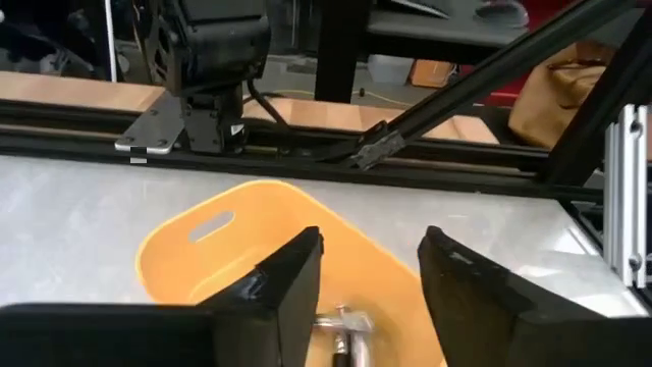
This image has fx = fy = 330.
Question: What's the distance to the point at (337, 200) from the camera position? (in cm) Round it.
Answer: 31

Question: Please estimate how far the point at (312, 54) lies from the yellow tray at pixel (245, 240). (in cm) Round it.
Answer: 257

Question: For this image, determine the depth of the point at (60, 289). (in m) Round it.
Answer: 0.21

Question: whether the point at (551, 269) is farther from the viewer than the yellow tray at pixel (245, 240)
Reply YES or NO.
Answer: YES.

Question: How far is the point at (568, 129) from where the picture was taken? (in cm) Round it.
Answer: 32

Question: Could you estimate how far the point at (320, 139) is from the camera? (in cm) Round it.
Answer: 35

